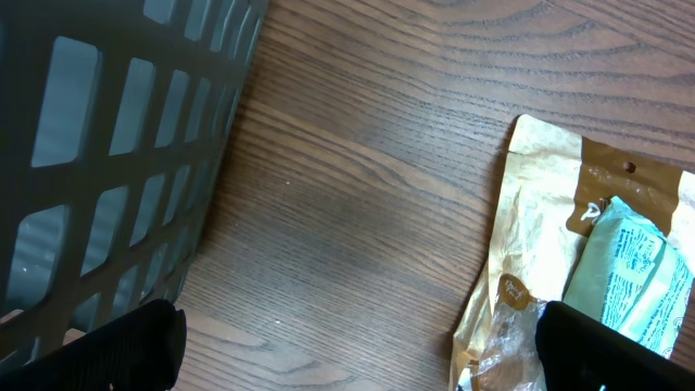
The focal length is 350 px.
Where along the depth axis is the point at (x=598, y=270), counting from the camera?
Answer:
20.0 cm
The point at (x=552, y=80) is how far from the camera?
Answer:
22.3 cm
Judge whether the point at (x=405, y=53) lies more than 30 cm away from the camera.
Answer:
no
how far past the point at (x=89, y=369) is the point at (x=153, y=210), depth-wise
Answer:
8.3 cm
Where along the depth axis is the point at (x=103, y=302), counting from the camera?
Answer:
12.6 cm
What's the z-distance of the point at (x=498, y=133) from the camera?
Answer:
23.0 cm
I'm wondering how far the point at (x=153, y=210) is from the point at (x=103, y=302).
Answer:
3.9 cm
